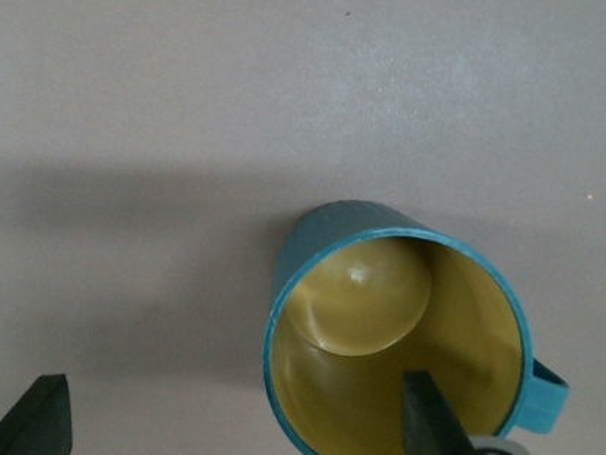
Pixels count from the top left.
- What's the lateral misalignment of the cup relative to the jaws (meters)? Round it. Format: JSON Positive means right.
- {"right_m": 0.06}
- What's the distance from my viewpoint to the cup (meters)? Round it. Format: JSON
- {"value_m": 0.25}
